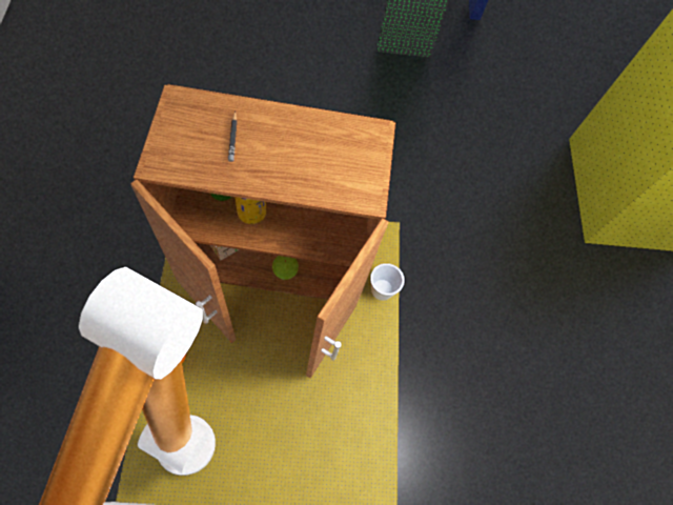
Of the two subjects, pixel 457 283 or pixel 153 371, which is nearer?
pixel 153 371

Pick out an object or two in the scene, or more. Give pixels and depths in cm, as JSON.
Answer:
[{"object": "cup", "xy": [386, 281], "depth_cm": 149.0}]

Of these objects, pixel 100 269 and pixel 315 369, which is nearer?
pixel 315 369

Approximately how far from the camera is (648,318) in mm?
2393

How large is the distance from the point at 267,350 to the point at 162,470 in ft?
1.190

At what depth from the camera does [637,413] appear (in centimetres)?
221.2

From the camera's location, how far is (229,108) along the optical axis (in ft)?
3.561

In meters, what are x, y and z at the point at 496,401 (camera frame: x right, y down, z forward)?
(0.642, 0.596, 2.181)

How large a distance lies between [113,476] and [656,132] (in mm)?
2159

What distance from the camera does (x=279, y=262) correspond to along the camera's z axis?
1412 mm

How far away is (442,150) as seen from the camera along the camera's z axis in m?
2.665

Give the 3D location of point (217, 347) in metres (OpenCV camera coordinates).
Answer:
(-0.302, 0.241, 1.378)

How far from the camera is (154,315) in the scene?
0.635 metres

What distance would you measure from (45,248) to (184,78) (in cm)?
105.7

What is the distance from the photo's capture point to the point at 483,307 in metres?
2.343

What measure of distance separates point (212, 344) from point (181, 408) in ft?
1.570

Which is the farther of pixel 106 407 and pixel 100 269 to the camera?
pixel 100 269

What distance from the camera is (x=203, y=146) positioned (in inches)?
41.07
